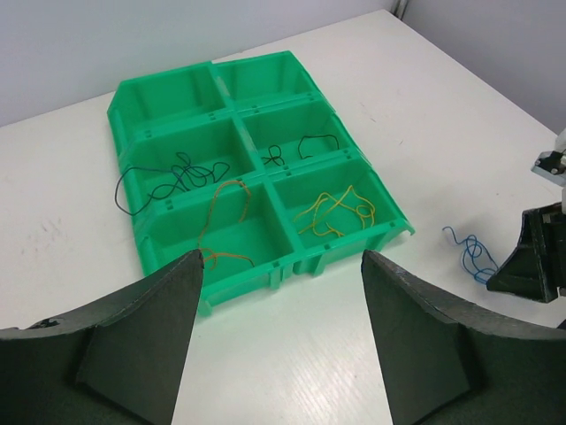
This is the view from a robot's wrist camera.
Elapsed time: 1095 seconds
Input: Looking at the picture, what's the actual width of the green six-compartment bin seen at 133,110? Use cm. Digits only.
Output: 33.9
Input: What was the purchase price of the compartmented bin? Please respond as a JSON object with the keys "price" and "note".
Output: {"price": null, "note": "The price cannot be determined from the photo."}
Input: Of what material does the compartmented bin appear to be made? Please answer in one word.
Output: Plastic
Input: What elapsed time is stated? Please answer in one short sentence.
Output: The stated elapsed time is 1095 seconds.
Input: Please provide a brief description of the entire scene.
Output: A green bin divided into compartments rests on a white surface, with thin dark and orange cords lying in several of its sections. A blue cord lies on the surface to the right, beside a black mechanical device at the edge of the view. Two dark gripper fingers extend into the foreground from below.
